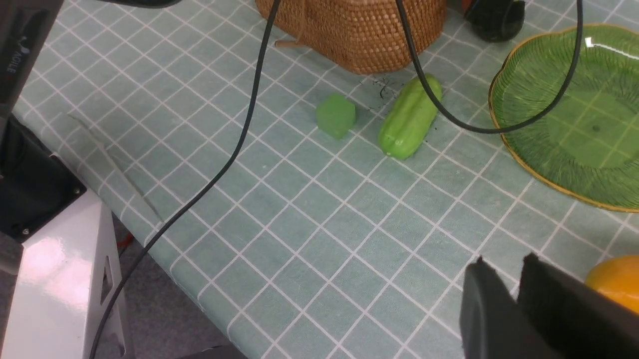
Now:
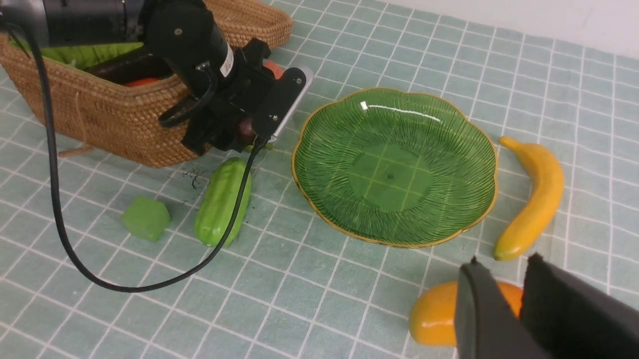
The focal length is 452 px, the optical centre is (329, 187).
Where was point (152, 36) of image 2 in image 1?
moved
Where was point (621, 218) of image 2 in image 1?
out of view
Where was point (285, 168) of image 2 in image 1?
[477, 95]
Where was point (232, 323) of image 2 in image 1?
[395, 231]
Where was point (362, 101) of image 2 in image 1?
[587, 38]
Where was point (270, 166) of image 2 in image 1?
[461, 90]
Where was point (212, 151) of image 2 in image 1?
[409, 66]
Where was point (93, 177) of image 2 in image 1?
[292, 68]
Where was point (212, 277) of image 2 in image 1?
[384, 184]
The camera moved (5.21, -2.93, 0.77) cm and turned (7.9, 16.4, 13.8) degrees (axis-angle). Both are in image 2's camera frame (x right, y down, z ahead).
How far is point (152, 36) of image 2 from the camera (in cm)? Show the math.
Match in image 1: it moved, so can't triangulate
Estimated depth: about 35.9 cm
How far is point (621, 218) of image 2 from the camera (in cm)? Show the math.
Match in image 1: out of view, so can't triangulate
Estimated depth: about 55.5 cm
